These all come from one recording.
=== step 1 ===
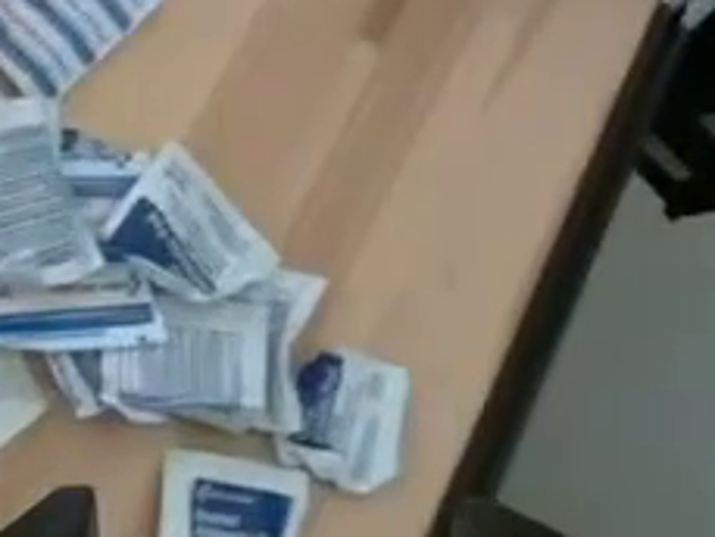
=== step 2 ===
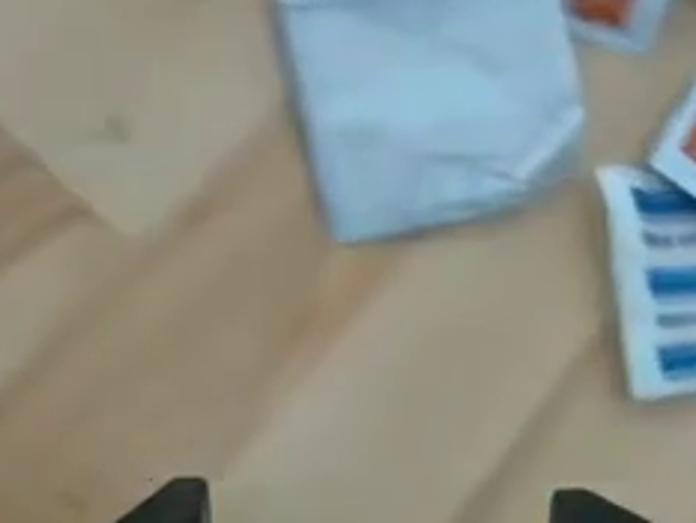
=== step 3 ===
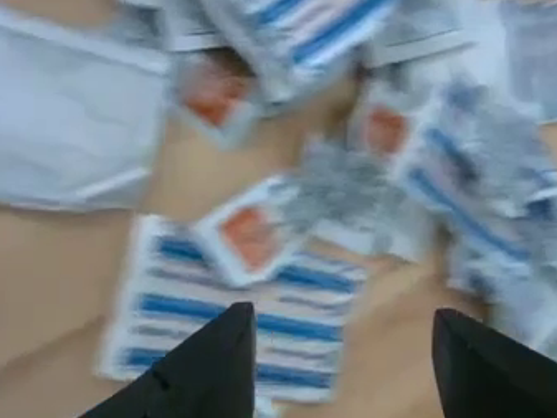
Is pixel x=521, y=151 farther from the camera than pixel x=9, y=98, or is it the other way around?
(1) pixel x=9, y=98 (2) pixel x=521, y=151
2
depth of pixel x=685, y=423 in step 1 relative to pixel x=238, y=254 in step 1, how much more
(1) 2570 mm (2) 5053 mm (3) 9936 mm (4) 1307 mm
4
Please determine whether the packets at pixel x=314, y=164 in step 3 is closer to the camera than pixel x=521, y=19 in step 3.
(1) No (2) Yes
2
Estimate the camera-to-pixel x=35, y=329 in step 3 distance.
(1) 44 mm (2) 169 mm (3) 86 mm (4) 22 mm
2
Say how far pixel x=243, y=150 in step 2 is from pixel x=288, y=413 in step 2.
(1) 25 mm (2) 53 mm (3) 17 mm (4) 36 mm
2
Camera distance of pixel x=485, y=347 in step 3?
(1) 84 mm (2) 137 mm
1
